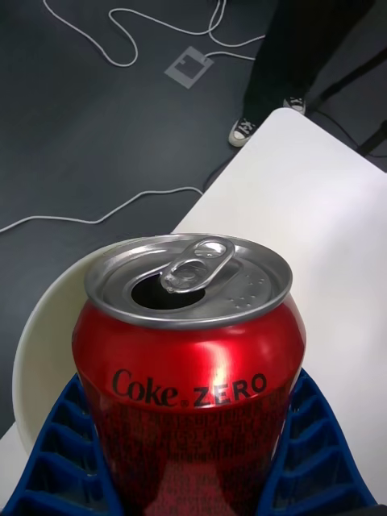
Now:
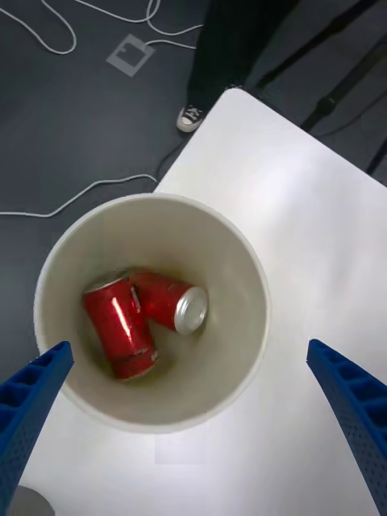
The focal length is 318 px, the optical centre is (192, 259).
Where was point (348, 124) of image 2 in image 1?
out of view
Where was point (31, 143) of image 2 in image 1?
[85, 151]
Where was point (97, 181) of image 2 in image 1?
[143, 192]
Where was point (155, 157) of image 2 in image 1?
[203, 170]
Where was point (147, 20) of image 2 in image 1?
[209, 32]
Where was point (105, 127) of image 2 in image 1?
[156, 138]
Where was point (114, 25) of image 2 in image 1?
[175, 38]
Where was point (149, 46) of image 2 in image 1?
[208, 58]
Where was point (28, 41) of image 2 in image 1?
[93, 55]
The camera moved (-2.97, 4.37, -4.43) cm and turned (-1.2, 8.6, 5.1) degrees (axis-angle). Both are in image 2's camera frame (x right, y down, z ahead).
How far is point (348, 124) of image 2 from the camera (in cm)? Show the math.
Same point in image 1: out of view, so can't triangulate
Estimated depth ≈ 192.4 cm
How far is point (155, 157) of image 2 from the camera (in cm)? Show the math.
Same point in image 1: (203, 170)
Lens distortion: small
Without the rotation = (203, 170) rotated by (1.2, -8.6, -5.1) degrees = (147, 164)
Parallax in x = 147 − 155 = -8 px, too small to triangulate
Estimated depth ≈ 150.6 cm
